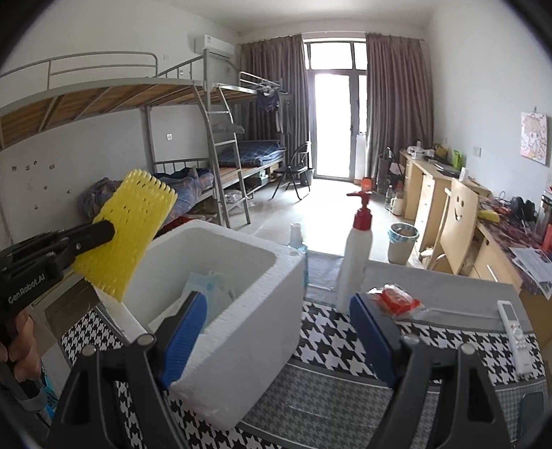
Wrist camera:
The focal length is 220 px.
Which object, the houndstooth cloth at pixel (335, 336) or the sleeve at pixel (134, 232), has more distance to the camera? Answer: the houndstooth cloth
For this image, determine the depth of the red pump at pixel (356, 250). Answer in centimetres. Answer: 29 cm
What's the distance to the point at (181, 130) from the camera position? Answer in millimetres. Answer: 2674 mm
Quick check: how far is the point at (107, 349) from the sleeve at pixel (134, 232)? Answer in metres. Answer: 0.28 m
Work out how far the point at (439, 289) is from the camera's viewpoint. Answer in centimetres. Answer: 35 cm
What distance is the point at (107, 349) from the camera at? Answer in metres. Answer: 0.25 m
